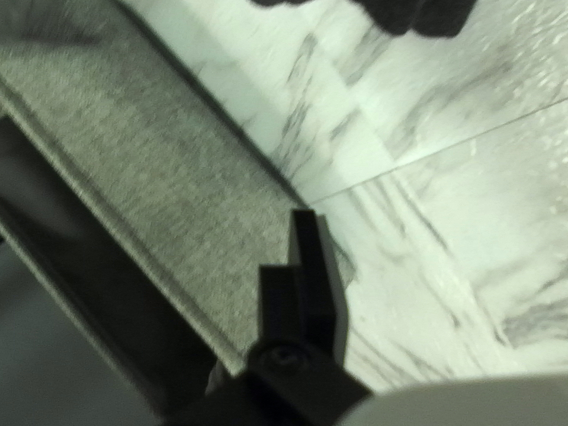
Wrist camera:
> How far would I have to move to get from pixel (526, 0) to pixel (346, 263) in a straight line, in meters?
0.221 meters
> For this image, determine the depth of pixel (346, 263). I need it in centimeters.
46.0 centimeters
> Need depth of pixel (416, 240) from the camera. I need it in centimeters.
40.8 centimeters
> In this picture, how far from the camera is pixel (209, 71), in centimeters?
44.1 centimeters
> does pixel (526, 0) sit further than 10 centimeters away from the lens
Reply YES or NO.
YES
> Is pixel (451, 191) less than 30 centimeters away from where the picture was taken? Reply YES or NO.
NO
